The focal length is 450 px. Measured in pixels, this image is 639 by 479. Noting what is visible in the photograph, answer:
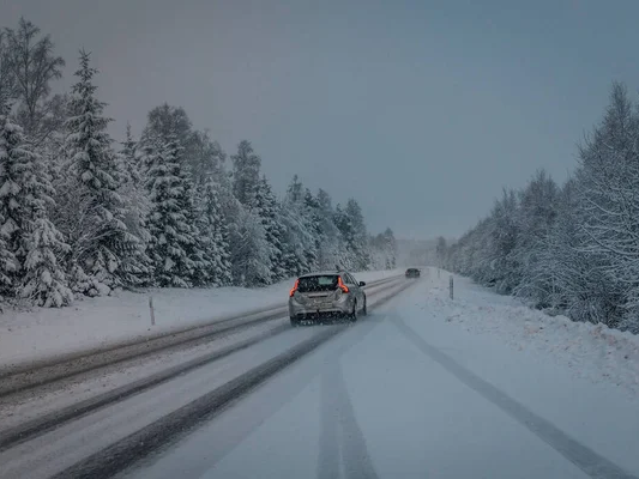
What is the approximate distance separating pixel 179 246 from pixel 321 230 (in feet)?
124

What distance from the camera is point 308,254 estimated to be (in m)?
56.6

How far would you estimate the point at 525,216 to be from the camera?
42601mm

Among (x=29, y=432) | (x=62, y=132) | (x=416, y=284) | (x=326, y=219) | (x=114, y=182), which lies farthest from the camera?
(x=326, y=219)

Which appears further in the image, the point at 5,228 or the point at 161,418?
the point at 5,228

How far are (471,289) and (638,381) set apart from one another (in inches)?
1780

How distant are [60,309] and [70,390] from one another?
11563mm

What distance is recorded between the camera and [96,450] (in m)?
4.41

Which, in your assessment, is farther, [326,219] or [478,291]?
[326,219]

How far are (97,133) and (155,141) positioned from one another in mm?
8278

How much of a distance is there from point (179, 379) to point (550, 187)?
4393 centimetres

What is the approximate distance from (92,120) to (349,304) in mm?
15656

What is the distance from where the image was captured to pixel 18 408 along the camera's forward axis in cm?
611

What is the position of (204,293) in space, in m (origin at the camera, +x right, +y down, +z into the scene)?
(-7.10, 3.37, 27.75)

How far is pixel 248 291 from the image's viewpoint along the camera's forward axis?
110 ft

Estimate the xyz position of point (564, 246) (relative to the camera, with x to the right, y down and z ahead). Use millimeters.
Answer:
(10046, 273, 18345)

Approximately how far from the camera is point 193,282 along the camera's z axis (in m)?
30.6

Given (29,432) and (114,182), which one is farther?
(114,182)

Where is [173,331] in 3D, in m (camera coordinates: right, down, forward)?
(-4.78, 3.00, 14.71)

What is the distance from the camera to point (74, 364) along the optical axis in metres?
9.36

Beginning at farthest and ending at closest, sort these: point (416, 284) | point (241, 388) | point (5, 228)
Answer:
point (416, 284), point (5, 228), point (241, 388)

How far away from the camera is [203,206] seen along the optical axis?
32.6 metres

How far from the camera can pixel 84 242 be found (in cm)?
2084
